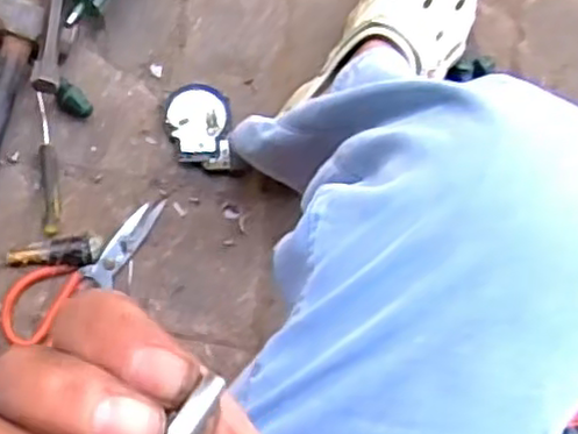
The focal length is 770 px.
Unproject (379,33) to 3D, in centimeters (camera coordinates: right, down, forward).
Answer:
(7.5, -16.0, 72.1)

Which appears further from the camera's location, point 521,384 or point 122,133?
point 122,133

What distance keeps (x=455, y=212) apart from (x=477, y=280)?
0.029 m

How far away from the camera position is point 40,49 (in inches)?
27.98

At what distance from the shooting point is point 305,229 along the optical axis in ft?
1.293

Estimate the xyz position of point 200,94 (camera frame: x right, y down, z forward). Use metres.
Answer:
(-0.090, -0.121, 0.775)

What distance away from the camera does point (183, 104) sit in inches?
30.29

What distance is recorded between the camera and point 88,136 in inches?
29.44

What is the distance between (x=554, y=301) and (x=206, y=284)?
0.478m

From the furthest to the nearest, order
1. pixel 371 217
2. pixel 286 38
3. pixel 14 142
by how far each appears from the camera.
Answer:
pixel 286 38
pixel 14 142
pixel 371 217

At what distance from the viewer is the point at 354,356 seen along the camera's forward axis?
343mm

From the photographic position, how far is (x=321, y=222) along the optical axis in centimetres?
38.6

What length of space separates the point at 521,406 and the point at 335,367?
0.074m

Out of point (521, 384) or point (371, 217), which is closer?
point (521, 384)

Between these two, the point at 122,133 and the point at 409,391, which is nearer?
the point at 409,391

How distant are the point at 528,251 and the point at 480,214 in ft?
0.074

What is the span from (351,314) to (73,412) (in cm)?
22.1

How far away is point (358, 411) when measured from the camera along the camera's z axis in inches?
13.41

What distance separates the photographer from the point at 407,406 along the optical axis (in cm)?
33.3

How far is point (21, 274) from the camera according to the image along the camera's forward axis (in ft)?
2.331

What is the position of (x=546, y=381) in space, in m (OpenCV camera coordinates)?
(0.098, 0.065, 0.327)

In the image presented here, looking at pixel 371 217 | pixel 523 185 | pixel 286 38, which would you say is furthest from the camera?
pixel 286 38

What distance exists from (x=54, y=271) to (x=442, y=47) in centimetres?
42.3
